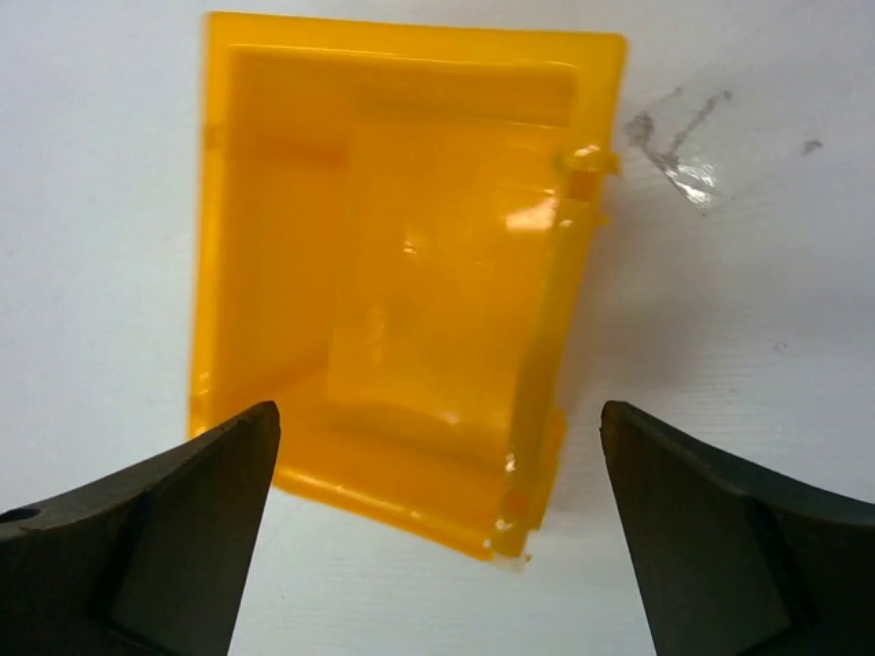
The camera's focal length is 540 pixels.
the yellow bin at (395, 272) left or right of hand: left
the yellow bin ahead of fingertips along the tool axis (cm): 8.8
